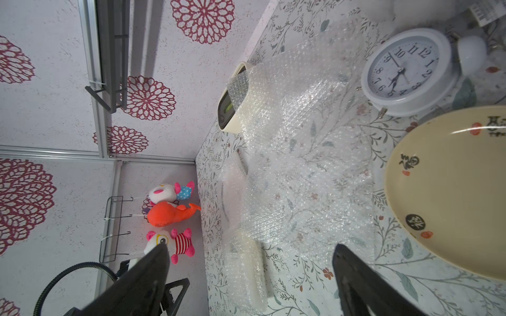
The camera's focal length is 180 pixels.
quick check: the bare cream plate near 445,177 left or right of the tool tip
Right
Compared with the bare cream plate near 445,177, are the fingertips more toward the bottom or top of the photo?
Bottom
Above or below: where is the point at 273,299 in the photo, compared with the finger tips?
Below
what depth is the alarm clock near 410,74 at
About 205 mm
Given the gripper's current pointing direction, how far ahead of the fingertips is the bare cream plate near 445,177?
About 109 mm
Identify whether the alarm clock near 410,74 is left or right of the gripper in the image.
Right
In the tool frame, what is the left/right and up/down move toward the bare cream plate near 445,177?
Right: 222 mm, then down: 24 mm
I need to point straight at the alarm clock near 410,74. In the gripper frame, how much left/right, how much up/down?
Right: 183 mm, then up: 75 mm
